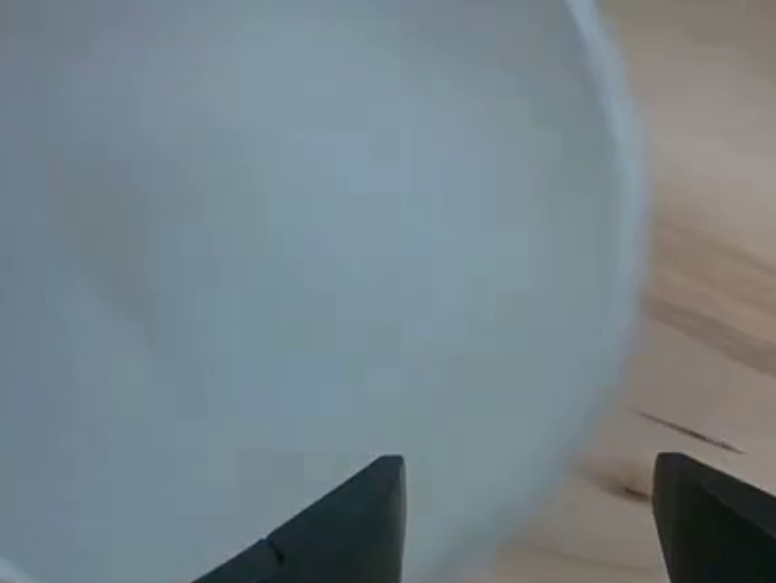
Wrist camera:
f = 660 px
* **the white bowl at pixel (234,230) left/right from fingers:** left: 7.5 cm
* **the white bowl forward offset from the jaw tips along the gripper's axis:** 8.5 cm
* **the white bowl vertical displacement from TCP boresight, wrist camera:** up: 2.7 cm
